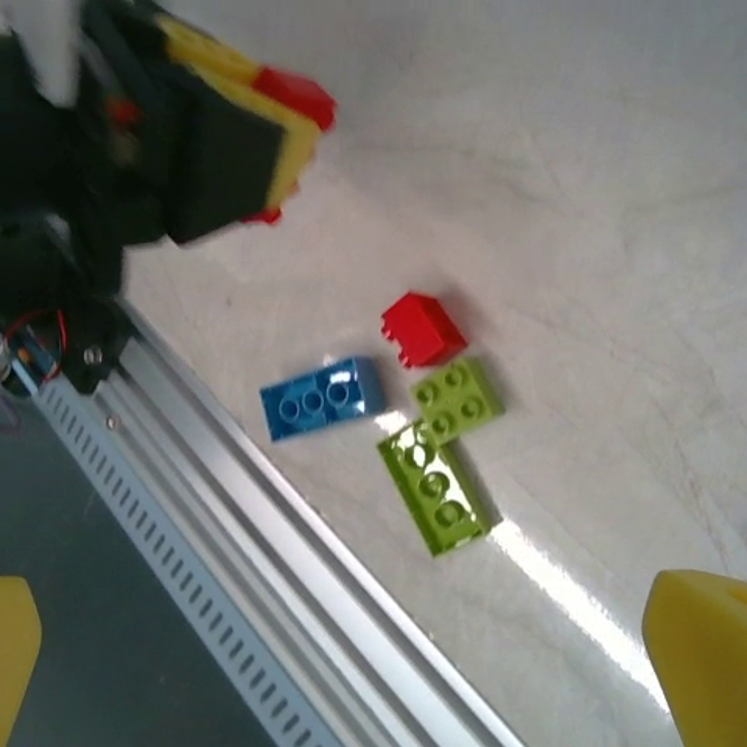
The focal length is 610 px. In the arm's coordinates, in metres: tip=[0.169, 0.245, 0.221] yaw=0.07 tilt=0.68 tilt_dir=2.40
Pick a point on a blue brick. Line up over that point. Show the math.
Blue brick: pixel (330, 396)
Going straight down, the gripper lands at: (567, 456)
Error right in the picture ≈ -0.113 m
Error up in the picture ≈ 0.028 m
Picture right, in the arm's axes = (cos(yaw), sin(yaw)) = (cos(0.07), sin(0.07)) = (0.998, 0.070)
Picture up, in the arm's axes = (-sin(yaw), cos(yaw)) = (-0.070, 0.998)
Move = error right · picture right + error up · picture up = -0.113 · (0.998, 0.070) + 0.028 · (-0.070, 0.998) = (-0.115, 0.020) m
Goal = tip + move = (0.169, 0.245) + (-0.115, 0.020) = (0.054, 0.265) m
Distance to move = √((-0.115)² + 0.020²) = 0.117 m
Already lined up (within 0.02 m)? 0.117 ≥ 0.02, so no
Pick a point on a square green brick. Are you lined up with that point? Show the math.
Square green brick: pixel (455, 397)
Going straight down, the gripper lands at: (567, 456)
Error right in the picture ≈ -0.046 m
Error up in the picture ≈ 0.027 m
Picture right, in the arm's axes = (cos(yaw), sin(yaw)) = (cos(0.07), sin(0.07)) = (0.998, 0.070)
Picture up, in the arm's axes = (-sin(yaw), cos(yaw)) = (-0.070, 0.998)
Move = error right · picture right + error up · picture up = -0.046 · (0.998, 0.070) + 0.027 · (-0.070, 0.998) = (-0.048, 0.024) m
Goal = tip + move = (0.169, 0.245) + (-0.048, 0.024) = (0.121, 0.269) m
Distance to move = √((-0.048)² + 0.024²) = 0.054 m
Lined up (within 0.02 m)? 0.054 ≥ 0.02, so no
